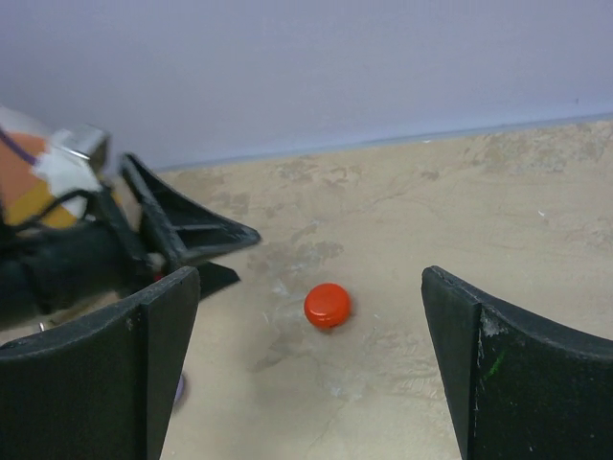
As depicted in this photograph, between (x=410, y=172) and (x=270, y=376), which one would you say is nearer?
(x=270, y=376)

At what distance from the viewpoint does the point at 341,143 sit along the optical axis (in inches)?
23.32

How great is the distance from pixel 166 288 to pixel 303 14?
447 mm

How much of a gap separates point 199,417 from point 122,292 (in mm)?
170

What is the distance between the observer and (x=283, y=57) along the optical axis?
0.509 m

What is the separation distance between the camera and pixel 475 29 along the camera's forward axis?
1.409 feet

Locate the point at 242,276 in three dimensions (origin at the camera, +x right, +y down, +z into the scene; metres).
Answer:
(-0.088, 0.052, 0.473)

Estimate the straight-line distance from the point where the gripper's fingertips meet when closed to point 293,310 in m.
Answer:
0.279

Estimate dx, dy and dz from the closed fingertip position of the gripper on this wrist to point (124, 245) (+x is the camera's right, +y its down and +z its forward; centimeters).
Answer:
(-12.8, -0.8, 10.7)

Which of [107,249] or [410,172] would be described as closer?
[107,249]

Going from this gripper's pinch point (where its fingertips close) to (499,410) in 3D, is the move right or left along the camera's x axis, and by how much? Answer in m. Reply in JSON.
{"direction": "right", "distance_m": 0.046}

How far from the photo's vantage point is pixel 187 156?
703mm

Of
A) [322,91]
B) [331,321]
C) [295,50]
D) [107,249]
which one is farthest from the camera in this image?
[322,91]

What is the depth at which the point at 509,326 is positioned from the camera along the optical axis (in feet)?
0.282

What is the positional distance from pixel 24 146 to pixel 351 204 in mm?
375

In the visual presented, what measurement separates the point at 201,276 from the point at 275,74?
13.05 inches

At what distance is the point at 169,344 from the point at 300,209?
0.406 m

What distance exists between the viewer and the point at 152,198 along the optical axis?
272mm

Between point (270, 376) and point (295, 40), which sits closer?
point (270, 376)

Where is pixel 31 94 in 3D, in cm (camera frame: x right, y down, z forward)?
(-50.2, -25.1, 66.2)

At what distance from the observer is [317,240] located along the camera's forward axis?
47.2cm

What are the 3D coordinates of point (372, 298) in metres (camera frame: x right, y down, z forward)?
(0.062, 0.067, 0.398)

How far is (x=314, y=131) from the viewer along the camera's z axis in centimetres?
59.5

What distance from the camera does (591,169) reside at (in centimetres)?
41.3

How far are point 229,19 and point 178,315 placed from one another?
473 mm

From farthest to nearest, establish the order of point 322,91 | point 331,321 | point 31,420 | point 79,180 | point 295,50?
point 322,91
point 295,50
point 331,321
point 79,180
point 31,420

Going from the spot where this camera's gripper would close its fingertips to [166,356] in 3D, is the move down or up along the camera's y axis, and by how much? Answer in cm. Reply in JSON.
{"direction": "down", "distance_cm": 2.2}
